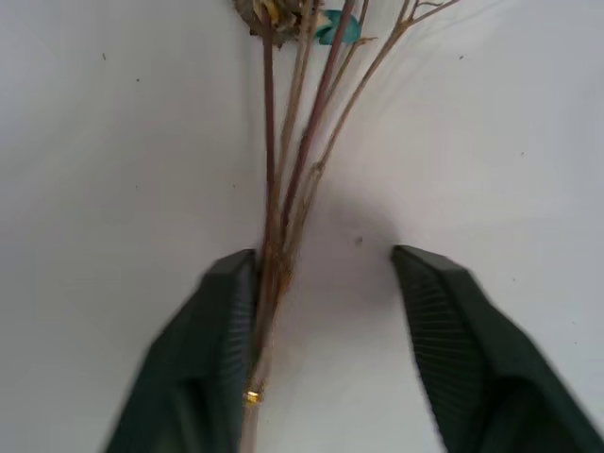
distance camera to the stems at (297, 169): 4.1 in
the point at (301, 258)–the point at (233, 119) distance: 1.7 in
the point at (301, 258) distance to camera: 4.1 in
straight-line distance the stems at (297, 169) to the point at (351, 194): 0.7 in
